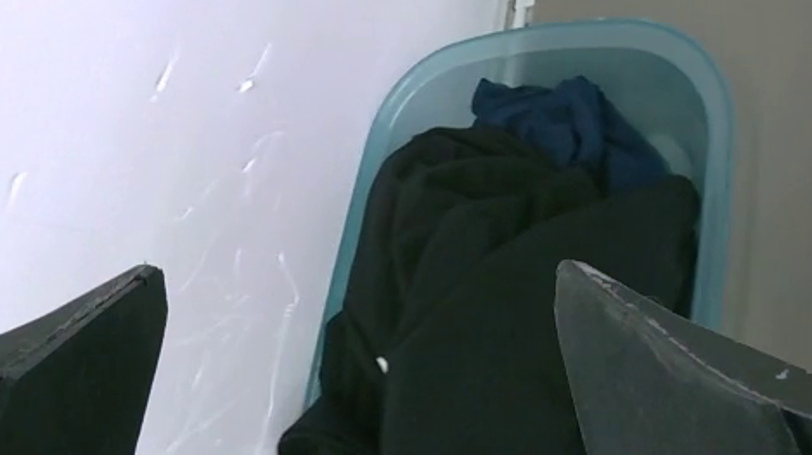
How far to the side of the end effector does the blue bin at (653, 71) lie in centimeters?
Right 17.2 cm
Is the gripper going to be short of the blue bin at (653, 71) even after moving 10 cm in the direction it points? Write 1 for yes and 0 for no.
1
